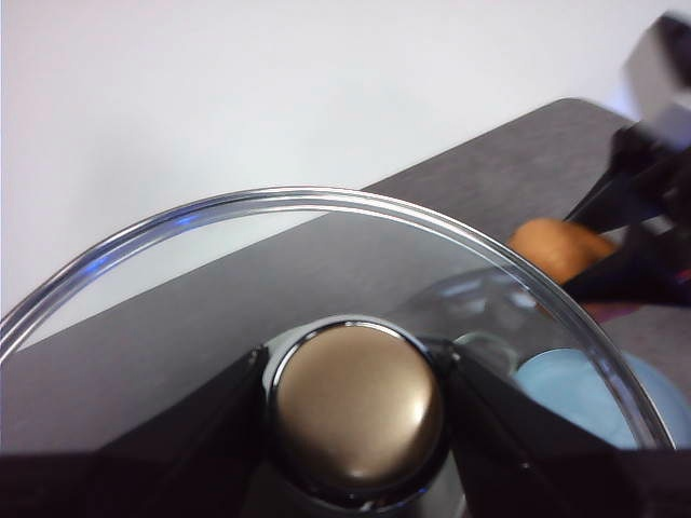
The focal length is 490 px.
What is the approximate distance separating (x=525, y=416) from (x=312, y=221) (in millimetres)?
847

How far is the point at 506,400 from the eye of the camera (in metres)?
0.10

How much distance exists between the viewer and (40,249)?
0.71 metres

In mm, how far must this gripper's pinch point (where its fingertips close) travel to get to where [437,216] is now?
101

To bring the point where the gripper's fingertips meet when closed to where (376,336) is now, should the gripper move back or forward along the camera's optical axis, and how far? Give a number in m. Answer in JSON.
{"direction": "back", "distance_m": 0.029}

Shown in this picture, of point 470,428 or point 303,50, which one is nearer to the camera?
point 470,428

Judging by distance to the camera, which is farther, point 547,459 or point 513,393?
point 513,393

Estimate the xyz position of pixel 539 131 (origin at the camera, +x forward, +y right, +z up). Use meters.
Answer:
(1.070, 0.403, 0.280)

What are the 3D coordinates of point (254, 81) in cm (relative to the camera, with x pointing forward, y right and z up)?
(74.0, -14.9, 26.8)

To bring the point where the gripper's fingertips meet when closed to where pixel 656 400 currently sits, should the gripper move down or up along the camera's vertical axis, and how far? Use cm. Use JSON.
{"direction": "down", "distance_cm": 13.7}

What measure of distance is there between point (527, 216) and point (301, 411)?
84.3cm

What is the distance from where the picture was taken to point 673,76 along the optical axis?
221mm

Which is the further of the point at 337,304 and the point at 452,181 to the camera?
the point at 452,181

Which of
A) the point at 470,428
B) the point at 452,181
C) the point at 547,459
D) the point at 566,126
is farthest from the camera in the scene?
the point at 566,126

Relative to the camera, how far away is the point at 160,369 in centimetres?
71.8

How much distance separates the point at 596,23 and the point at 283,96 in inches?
28.58

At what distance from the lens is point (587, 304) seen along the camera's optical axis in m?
0.23

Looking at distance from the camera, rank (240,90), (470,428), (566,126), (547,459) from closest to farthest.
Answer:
1. (547,459)
2. (470,428)
3. (240,90)
4. (566,126)

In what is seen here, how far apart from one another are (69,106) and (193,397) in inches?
26.16

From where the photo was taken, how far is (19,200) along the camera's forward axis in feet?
2.17

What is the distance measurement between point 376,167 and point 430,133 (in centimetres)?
13.4

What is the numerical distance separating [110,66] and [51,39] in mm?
69

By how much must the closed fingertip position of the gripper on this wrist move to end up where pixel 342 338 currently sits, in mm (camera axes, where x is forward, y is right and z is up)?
(-29, -2, 10)

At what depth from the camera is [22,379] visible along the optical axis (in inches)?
28.89

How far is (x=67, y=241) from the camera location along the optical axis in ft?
2.39

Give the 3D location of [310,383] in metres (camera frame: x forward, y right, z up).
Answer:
(0.098, -0.009, -0.025)

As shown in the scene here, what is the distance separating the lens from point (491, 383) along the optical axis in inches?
4.47
